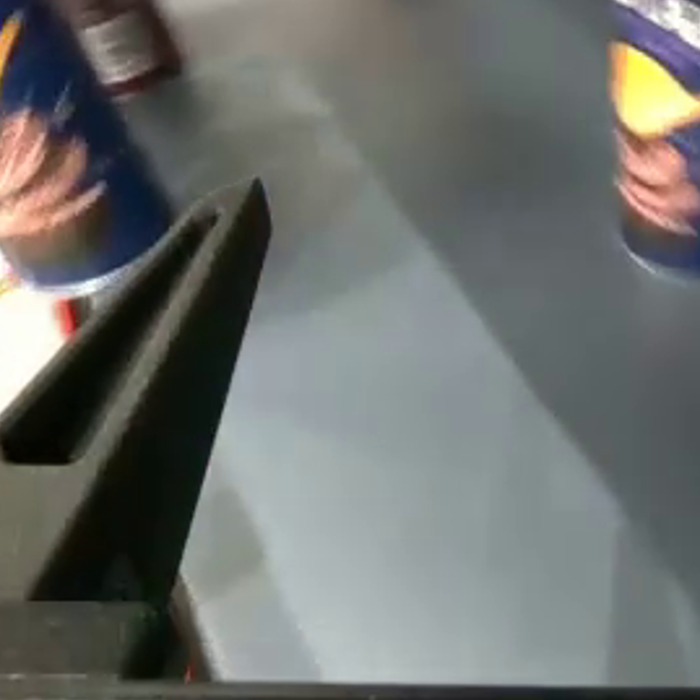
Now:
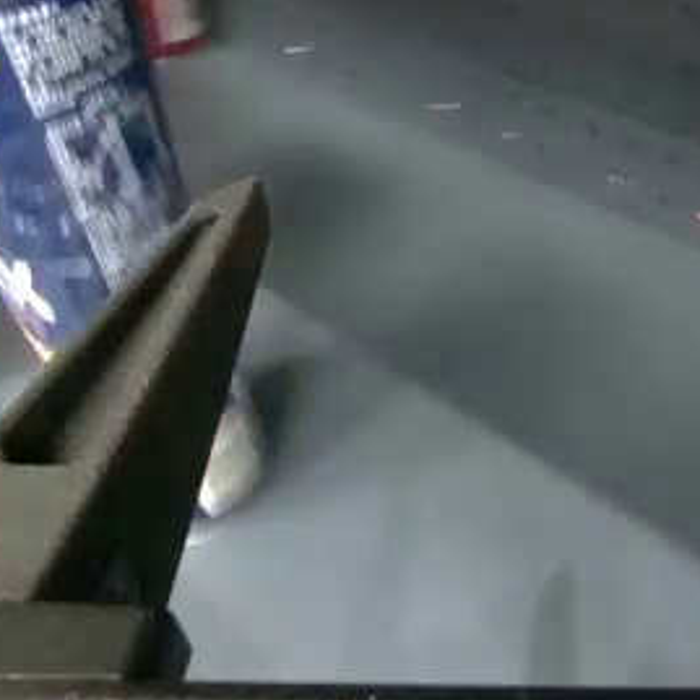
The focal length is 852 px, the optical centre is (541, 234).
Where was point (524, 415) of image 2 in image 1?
[689, 525]
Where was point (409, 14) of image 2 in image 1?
out of view
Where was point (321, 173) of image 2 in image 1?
[541, 131]
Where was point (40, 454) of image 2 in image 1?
on the gripper
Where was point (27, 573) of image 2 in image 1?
on the gripper
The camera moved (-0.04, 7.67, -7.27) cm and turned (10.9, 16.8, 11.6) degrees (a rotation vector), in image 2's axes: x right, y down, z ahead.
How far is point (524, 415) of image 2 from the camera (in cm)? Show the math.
Same point in image 1: (689, 525)
Lens distortion: small
Without the rotation = (689, 525) rotated by (-10.9, -16.8, -11.6) degrees = (517, 700)
Shift in y = 700 - 415 = 285 px
Pixels from centre = 700 - 234 = 466 px
Depth = (focal length * move down - pixels from centre * move ahead) / shift = (852 * 7.67 - 466 * (-7.27)) / 285 = (6534.84 - (-3387.82)) / 285 = 9922.66 / 285 = 34.8 cm
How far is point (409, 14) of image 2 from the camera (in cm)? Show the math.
Same point in image 1: out of view, so can't triangulate
Depth by eye: about 48.9 cm
